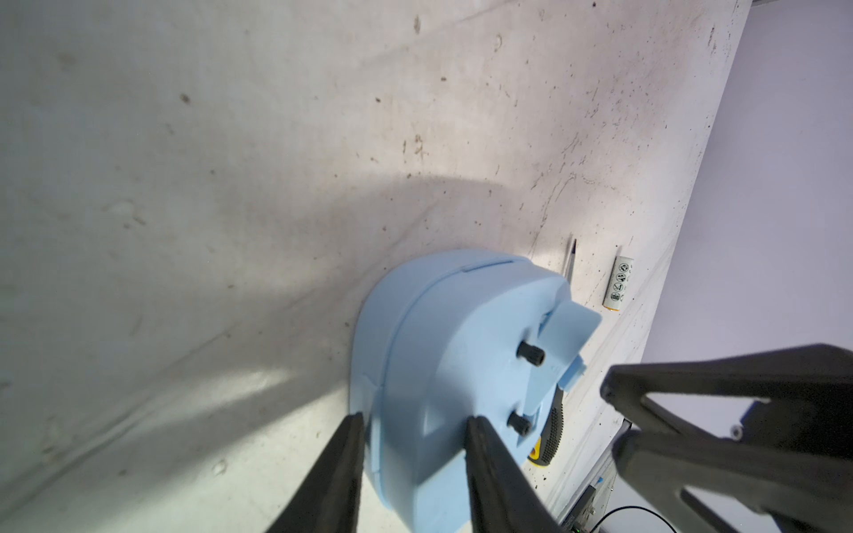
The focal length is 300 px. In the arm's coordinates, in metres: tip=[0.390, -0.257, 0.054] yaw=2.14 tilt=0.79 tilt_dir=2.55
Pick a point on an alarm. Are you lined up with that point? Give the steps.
Alarm: pixel (439, 332)
Where the gripper would land if lowered straight down: (419, 432)
Offset right in the picture ≈ -0.001 m
Offset up in the picture ≈ 0.034 m
Picture right, in the arm's axes = (cos(yaw), sin(yaw)) = (cos(2.14), sin(2.14)) = (-0.539, 0.842)
Picture up, in the arm's axes = (-sin(yaw), cos(yaw)) = (-0.842, -0.539)
Move = offset right * picture right + offset up * picture up = -0.001 * (-0.539, 0.842) + 0.034 * (-0.842, -0.539) = (-0.028, -0.019) m
Goal = tip + move = (0.390, -0.257) + (-0.028, -0.019) = (0.362, -0.276) m
Length of the move = sqrt((-0.028)^2 + (-0.019)^2) = 0.034 m
Lined up (within 0.02 m)? 0.034 >= 0.02, so no
